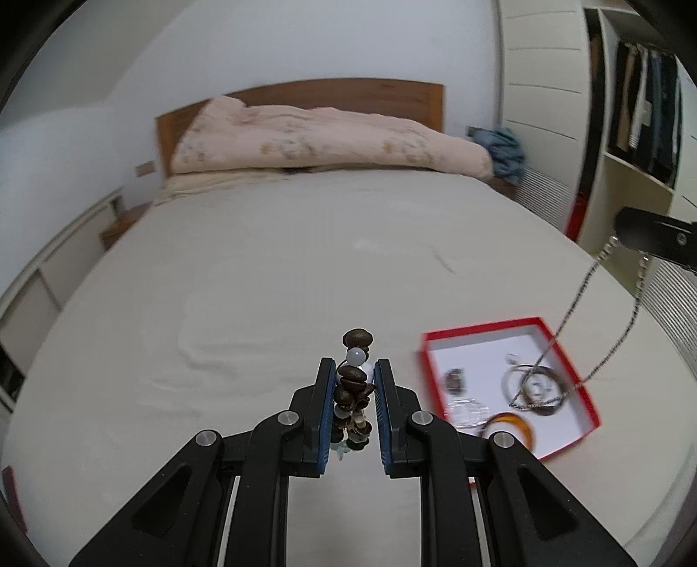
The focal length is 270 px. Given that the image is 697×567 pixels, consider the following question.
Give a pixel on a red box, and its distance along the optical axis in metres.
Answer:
(479, 328), 0.353 metres

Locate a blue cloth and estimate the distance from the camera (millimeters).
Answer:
(503,152), 1337 millimeters

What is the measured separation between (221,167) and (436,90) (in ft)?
4.531

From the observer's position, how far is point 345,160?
44.21 inches

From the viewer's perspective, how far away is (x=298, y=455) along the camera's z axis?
0.064 meters

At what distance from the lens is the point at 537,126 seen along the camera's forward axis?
44.67 inches

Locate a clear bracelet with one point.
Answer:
[468,412]

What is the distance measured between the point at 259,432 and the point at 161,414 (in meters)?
0.341

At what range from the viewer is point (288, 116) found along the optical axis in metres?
1.170

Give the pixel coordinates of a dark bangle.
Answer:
(540, 384)

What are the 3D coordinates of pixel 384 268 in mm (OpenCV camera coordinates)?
(59, -58, 534)

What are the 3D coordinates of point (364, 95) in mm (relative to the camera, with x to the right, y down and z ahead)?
(59, -1206, 1279)

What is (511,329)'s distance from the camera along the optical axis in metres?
0.362

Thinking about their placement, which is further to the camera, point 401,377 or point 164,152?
point 164,152

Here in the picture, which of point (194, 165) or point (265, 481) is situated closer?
point (265, 481)

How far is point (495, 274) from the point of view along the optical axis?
0.516m

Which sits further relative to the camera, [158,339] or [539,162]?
[539,162]

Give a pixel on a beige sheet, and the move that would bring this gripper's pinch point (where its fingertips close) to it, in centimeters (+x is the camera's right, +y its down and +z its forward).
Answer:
[261, 261], offset (-20.6, -11.3, 43.6)

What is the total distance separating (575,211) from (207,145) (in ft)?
6.700

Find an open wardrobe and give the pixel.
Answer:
(644,108)

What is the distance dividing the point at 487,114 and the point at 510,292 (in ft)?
5.856

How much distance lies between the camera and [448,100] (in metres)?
1.377

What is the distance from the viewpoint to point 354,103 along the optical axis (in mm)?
1305
